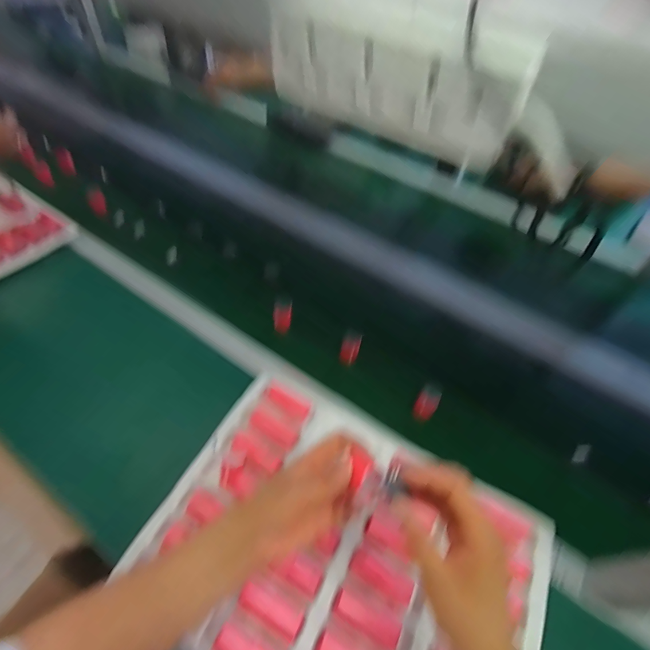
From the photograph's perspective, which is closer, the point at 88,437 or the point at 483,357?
the point at 88,437

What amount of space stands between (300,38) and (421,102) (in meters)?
0.089

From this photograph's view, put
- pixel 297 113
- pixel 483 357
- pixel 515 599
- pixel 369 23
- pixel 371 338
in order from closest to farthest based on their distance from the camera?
1. pixel 369 23
2. pixel 515 599
3. pixel 483 357
4. pixel 371 338
5. pixel 297 113

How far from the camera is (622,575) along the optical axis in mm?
406

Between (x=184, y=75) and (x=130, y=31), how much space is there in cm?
22.5

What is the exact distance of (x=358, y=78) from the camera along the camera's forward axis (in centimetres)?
23.0

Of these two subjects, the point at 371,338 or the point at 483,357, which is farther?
the point at 371,338

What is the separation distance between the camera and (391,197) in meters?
1.322

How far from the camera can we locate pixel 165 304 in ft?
2.658

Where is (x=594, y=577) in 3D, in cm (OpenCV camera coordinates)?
(31.8, 29.9, 44.0)

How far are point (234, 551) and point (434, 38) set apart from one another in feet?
1.314

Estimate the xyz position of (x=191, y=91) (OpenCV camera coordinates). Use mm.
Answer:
(-530, -924, 1441)

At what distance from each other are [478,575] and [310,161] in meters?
1.278

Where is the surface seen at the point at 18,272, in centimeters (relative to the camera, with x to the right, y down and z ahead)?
(-58.1, -9.8, 68.3)

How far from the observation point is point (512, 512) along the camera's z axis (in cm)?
51.1

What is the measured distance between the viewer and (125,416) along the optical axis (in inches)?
31.33

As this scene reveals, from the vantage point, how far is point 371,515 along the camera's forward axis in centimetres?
46.0

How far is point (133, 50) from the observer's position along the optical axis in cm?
135.2

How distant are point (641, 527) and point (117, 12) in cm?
201.6

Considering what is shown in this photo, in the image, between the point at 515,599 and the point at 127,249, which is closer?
the point at 515,599

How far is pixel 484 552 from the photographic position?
26.7cm

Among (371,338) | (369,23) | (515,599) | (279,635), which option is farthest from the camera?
(371,338)

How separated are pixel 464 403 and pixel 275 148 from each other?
1.015 metres
